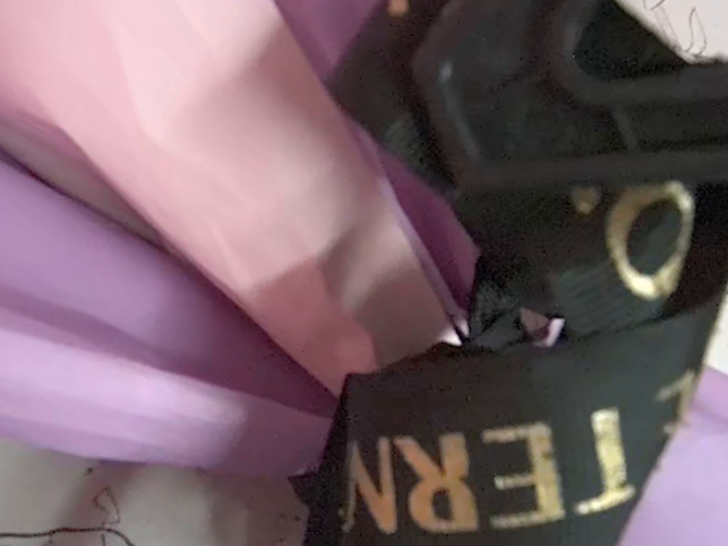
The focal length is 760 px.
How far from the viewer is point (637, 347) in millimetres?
78

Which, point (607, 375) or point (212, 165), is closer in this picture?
point (607, 375)

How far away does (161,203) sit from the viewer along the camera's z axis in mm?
111

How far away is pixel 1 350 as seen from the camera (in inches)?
4.04

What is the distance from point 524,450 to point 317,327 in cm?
4.9

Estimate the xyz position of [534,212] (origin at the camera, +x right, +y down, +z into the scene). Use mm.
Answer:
(18, -6, 82)

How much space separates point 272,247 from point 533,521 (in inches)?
2.17

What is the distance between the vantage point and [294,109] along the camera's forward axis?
108 millimetres

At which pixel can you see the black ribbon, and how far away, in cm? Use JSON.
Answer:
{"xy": [473, 474], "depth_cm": 8.1}

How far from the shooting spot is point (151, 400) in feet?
0.362

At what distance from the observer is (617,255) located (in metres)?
0.079

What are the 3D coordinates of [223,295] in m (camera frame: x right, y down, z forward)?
(-0.024, 0.004, 0.127)

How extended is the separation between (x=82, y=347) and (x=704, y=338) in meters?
0.081

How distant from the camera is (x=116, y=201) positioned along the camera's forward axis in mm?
116

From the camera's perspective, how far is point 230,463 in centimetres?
11.9

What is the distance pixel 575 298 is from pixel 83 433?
7.1cm

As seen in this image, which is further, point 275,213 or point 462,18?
point 275,213
